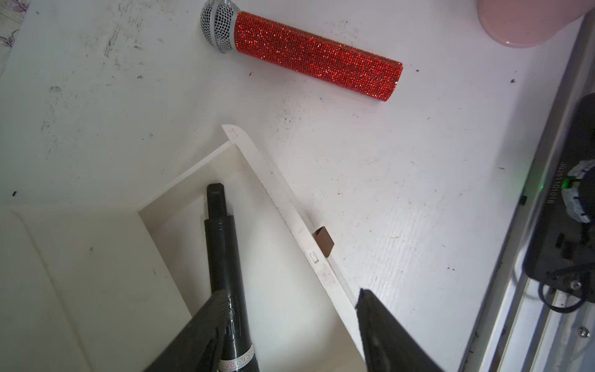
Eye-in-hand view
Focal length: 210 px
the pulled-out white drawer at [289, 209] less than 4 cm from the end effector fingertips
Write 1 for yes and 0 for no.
0
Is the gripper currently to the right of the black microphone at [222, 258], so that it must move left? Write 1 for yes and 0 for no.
1
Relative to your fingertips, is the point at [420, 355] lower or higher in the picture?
lower
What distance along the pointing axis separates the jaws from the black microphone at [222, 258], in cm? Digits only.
10.2
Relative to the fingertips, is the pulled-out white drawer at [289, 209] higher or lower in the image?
higher
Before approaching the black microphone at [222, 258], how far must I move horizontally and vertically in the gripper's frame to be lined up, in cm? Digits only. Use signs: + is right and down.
[-7.6, 7.8]
